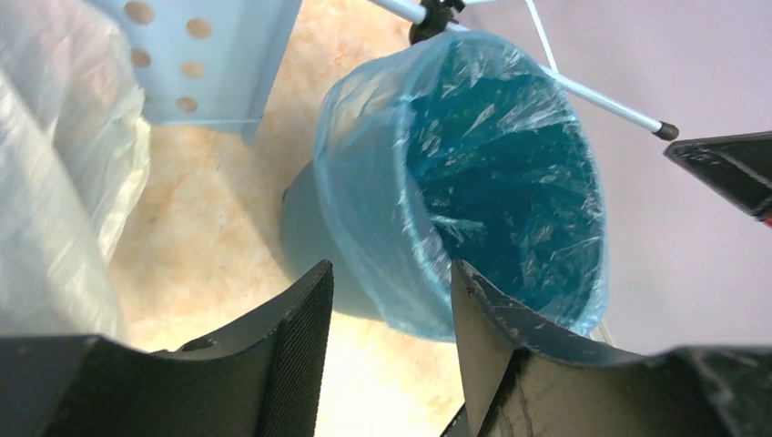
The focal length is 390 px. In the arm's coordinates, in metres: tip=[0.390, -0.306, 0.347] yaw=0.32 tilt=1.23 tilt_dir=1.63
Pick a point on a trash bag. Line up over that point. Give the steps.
Trash bag: at (457, 172)
Where the gripper would land: (208, 308)
Error right in the picture ≈ 0.220 m
Error up in the picture ≈ 0.154 m
Picture right, in the arm's axes = (cos(yaw), sin(yaw)) = (cos(0.32), sin(0.32)) = (0.949, 0.315)
Picture up, in the arm's axes = (-sin(yaw), cos(yaw)) = (-0.315, 0.949)
Move = error right * picture right + error up * picture up = 0.220 * (0.949, 0.315) + 0.154 * (-0.315, 0.949) = (0.160, 0.215) m
New position = tip + move = (0.390, -0.306) + (0.160, 0.215) = (0.550, -0.091) m
Length of the move = sqrt(0.160^2 + 0.215^2) = 0.268 m
Lined up before moving (within 0.02 m)? 0.268 >= 0.02, so no
